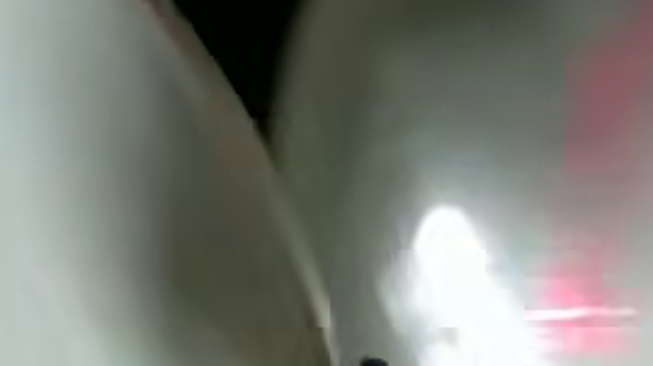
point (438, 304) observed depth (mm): 149
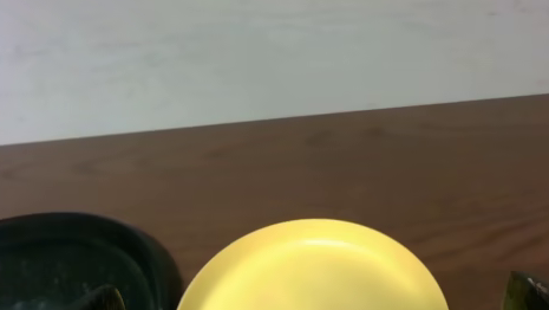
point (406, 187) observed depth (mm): 418
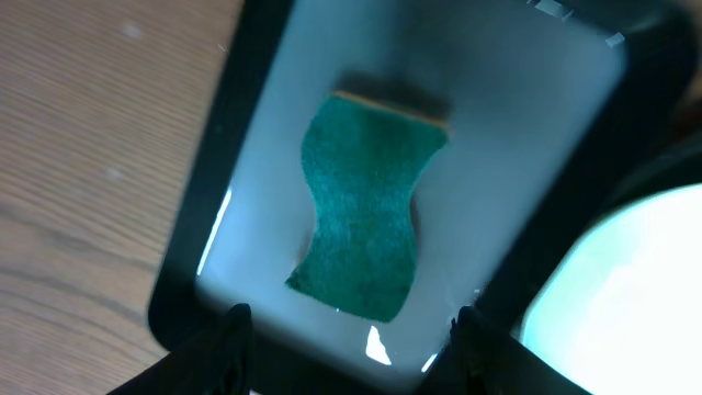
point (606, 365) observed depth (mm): 222
